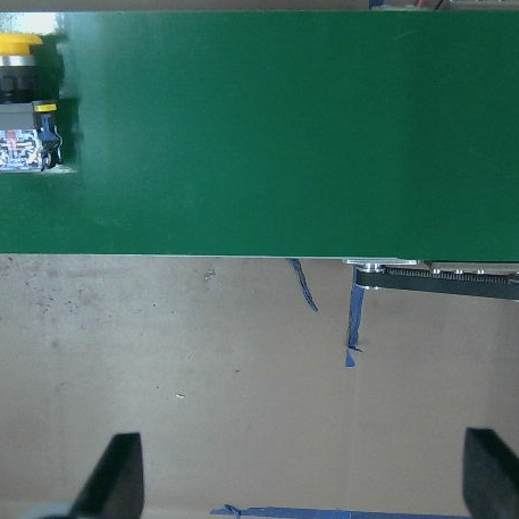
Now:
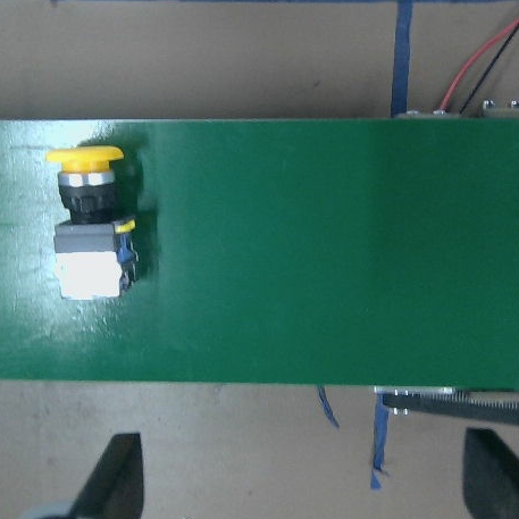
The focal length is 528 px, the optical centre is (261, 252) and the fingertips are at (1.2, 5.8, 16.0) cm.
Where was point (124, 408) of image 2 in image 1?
[121, 295]
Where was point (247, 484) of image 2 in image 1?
[234, 363]
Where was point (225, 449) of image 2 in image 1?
[214, 332]
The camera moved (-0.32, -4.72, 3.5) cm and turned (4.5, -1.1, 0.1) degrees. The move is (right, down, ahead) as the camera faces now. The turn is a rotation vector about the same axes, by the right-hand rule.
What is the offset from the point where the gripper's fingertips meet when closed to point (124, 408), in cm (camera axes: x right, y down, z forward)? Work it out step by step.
Same point in image 1: (121, 295)
Lens distortion: small
Corrected for the turn = (121, 295) rotated by (-4.5, 1.1, -0.1) degrees = (131, 337)
Shift in y = 337 - 408 = -71 px
Pixels from centre = 337 - 252 = 85 px
Depth = (focal length * move down - pixels from centre * move ahead) / shift = (528 * (-4.72) - 85 * 3.5) / (-71) = (-2492.16 - 297.5) / (-71) = -2789.66 / (-71) = 39.3 cm
Right of the camera = (x - centre x) * depth / focal length = (124 - 261) * 39.3 / 528 = -10.2 cm
Down from the camera = (y - centre y) * depth / focal length = (408 - 252) * 39.3 / 528 = 11.6 cm
From the fingertips = (right, down, depth) - fingertips = (-10.2, 11.6, 39.3) - (1.2, 5.8, 16.0) = (-11.4, 5.8, 23.3) cm
If I closed now, would that point be between the fingertips? no
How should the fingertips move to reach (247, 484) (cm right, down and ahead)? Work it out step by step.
Same point in image 1: (234, 363)
Lens distortion: small
Corrected for the turn = (234, 363) rotated by (-4.5, 1.1, -0.1) degrees = (244, 407)
Shift in y = 407 - 484 = -77 px
Pixels from centre = 407 - 252 = 155 px
Depth = (focal length * move down - pixels from centre * move ahead) / shift = (528 * (-4.72) - 155 * 3.5) / (-77) = (-2492.16 - 542.5) / (-77) = -3034.66 / (-77) = 39.4 cm
Right of the camera = (x - centre x) * depth / focal length = (247 - 261) * 39.4 / 528 = -1.0 cm
Down from the camera = (y - centre y) * depth / focal length = (484 - 252) * 39.4 / 528 = 17.3 cm
From the fingertips = (right, down, depth) - fingertips = (-1.0, 17.3, 39.4) - (1.2, 5.8, 16.0) = (-2.2, 11.5, 23.4) cm
If I closed now, would that point be between the fingertips? no
